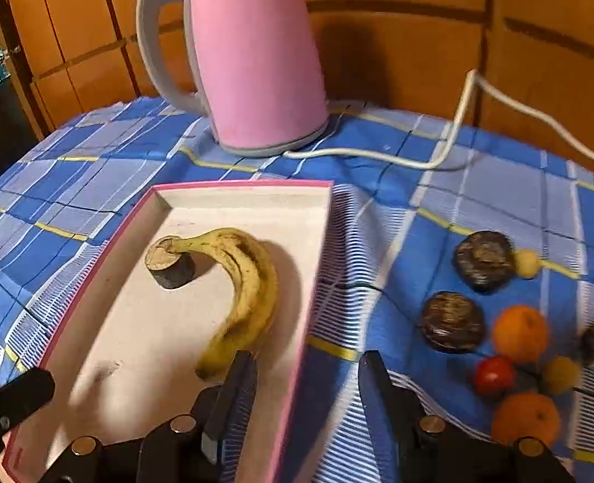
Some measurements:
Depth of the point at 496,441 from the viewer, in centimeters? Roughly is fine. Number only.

14

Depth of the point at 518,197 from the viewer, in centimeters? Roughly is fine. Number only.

29

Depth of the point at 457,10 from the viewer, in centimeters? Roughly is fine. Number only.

32

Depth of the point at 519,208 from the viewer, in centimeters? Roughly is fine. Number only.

28

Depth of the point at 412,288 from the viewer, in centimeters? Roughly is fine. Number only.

23

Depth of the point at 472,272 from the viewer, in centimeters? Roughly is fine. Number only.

21

